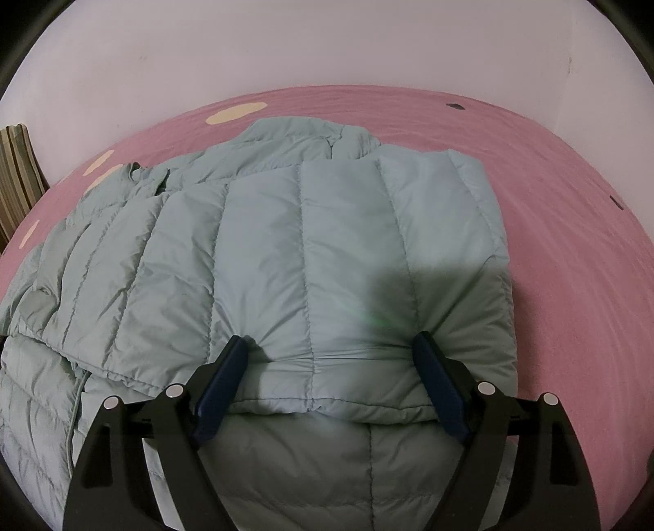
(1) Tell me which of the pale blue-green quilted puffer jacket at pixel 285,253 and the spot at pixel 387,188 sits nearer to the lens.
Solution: pale blue-green quilted puffer jacket at pixel 285,253
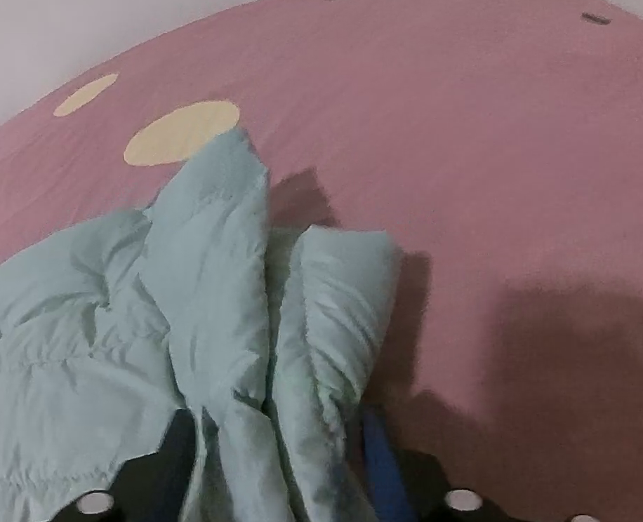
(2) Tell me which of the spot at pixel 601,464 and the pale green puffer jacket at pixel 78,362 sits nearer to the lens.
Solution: spot at pixel 601,464
